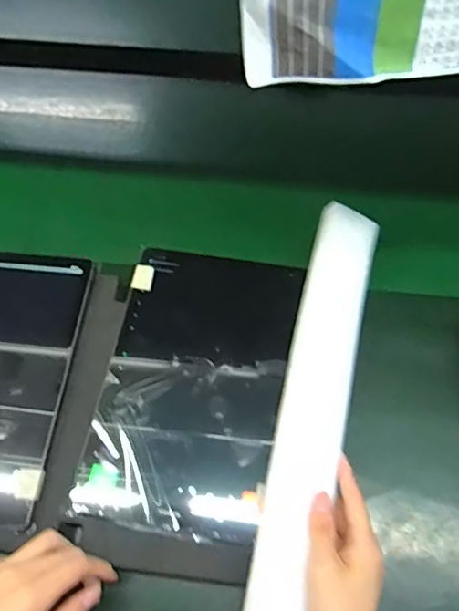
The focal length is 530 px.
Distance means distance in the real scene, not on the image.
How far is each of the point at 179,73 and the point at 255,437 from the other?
0.561 m

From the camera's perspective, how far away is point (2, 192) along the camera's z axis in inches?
26.16

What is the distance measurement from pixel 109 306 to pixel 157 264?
0.064m

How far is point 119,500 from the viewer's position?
1.413 ft

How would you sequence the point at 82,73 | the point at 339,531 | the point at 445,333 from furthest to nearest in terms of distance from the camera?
1. the point at 82,73
2. the point at 445,333
3. the point at 339,531

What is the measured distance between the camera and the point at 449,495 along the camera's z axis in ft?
1.543

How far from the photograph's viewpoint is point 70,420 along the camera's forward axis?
18.41 inches

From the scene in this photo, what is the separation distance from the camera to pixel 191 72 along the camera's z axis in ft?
2.567

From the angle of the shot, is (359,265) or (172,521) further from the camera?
(359,265)

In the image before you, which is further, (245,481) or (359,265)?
(359,265)

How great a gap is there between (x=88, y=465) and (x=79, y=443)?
0.021m

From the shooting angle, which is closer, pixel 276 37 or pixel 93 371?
pixel 276 37

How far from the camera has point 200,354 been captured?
0.491 m

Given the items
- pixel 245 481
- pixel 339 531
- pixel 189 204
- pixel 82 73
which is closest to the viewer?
pixel 339 531

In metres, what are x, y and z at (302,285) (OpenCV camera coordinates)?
(0.070, -0.017, 0.509)

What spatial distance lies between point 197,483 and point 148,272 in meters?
0.218

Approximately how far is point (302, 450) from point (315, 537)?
0.073 meters

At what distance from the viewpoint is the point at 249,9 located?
0.972 ft

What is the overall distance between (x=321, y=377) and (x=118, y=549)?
22.5cm

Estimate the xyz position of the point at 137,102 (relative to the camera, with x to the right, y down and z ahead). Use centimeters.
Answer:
(-13.2, -28.7, 80.6)

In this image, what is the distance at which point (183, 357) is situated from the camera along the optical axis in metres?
0.491

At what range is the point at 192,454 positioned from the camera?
0.443 meters

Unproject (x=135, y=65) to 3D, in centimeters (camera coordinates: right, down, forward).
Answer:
(-13.0, -32.8, 78.4)
